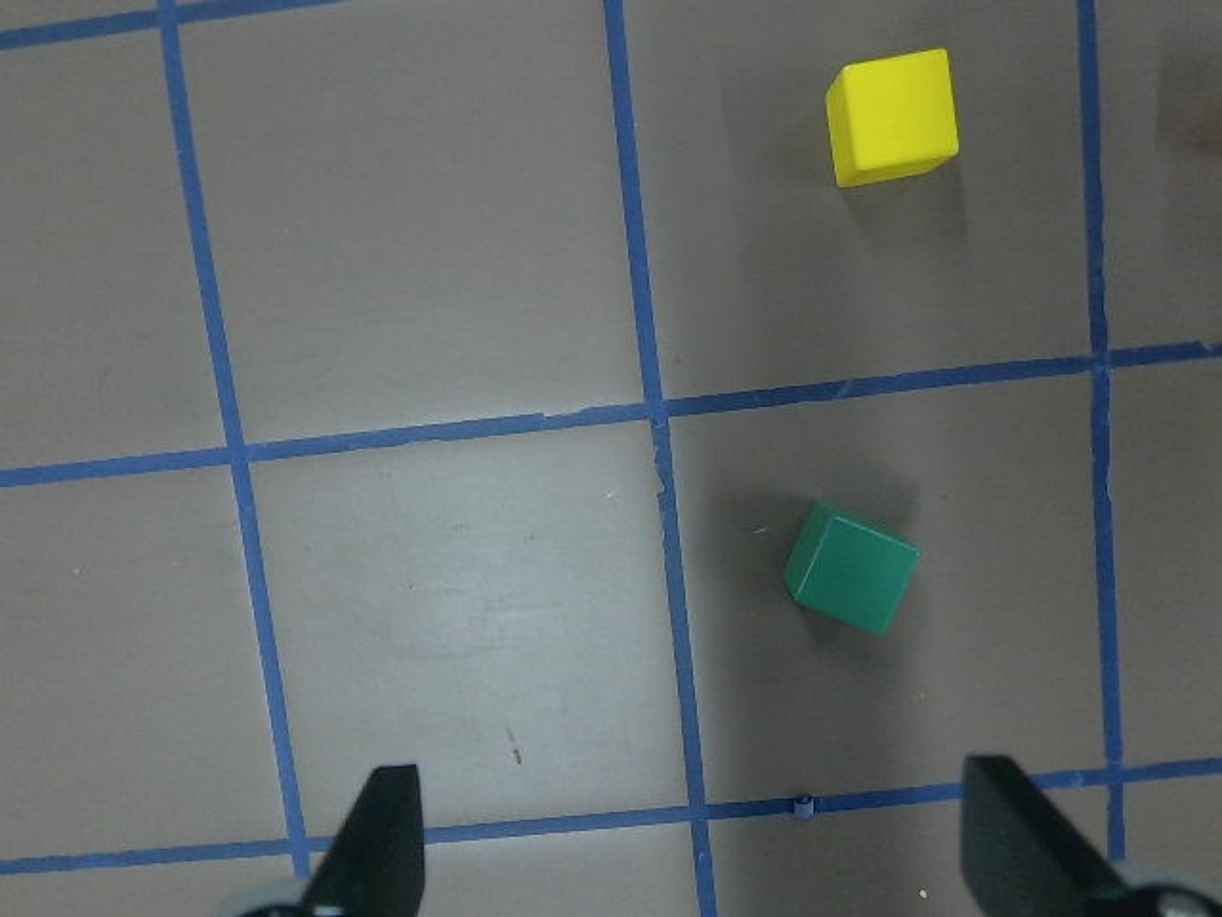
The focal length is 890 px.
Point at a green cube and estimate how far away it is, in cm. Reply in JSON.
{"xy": [850, 568], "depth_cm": 44.8}
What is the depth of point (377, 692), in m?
0.52
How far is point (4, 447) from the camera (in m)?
0.51
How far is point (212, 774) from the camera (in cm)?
53.0
